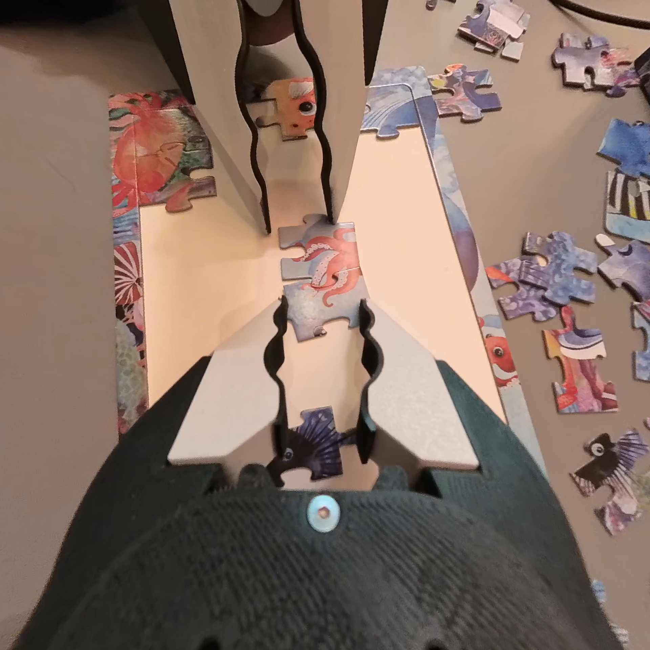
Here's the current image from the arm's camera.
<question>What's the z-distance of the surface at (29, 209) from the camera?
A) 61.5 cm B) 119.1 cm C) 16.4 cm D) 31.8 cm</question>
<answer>C) 16.4 cm</answer>
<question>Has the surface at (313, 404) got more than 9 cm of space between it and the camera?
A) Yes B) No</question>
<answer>A) Yes</answer>
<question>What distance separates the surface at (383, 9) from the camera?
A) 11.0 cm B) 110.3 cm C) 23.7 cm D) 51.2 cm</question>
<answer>A) 11.0 cm</answer>
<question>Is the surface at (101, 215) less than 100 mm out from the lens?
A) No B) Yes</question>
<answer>A) No</answer>
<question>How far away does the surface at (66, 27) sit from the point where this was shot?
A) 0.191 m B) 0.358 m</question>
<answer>A) 0.191 m</answer>
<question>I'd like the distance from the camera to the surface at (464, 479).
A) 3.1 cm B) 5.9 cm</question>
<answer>B) 5.9 cm</answer>
